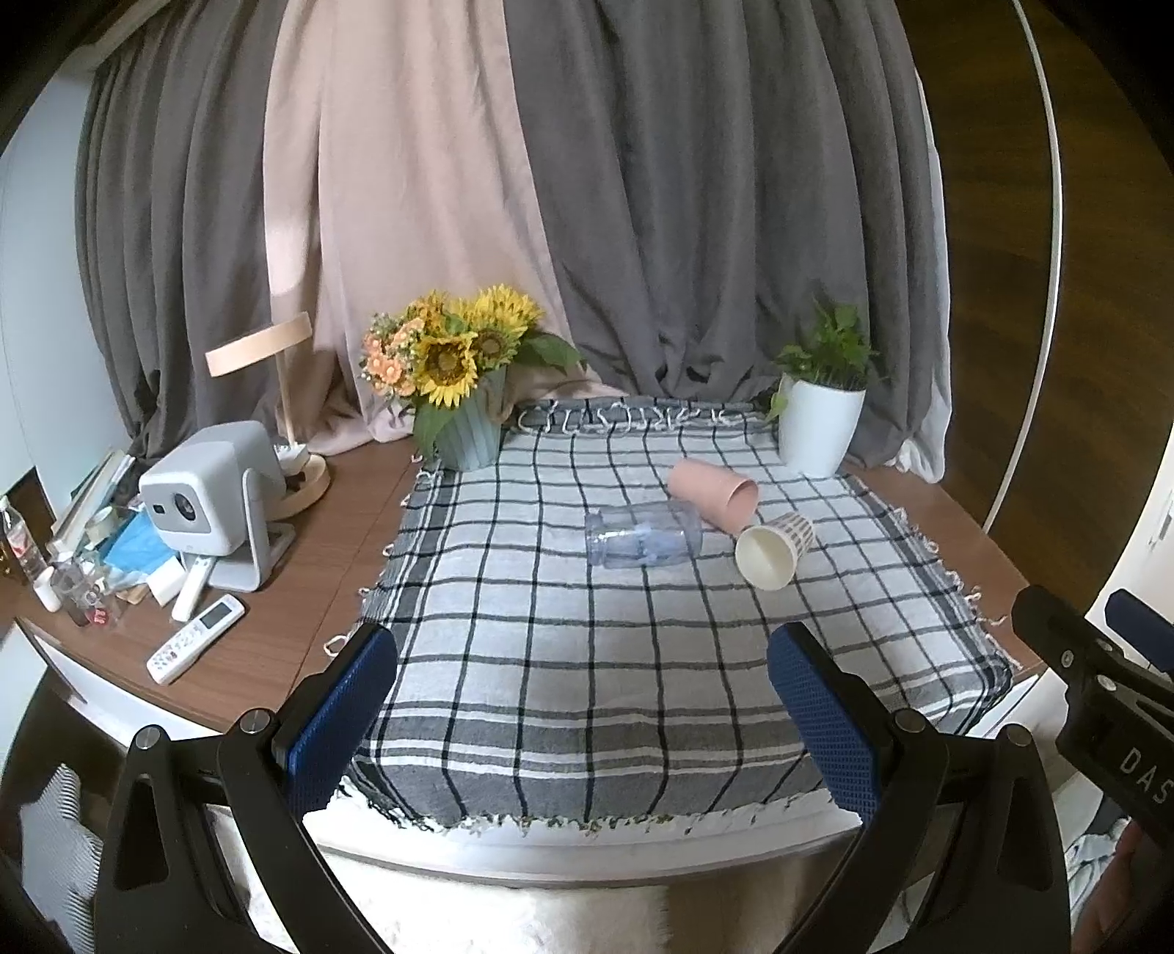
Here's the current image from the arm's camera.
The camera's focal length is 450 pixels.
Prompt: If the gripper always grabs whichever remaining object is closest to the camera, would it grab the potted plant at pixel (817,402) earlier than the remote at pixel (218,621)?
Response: No.

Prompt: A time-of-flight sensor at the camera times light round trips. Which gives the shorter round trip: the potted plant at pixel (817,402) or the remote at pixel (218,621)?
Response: The remote.

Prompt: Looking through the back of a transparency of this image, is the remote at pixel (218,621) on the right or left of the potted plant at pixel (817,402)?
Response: Right.

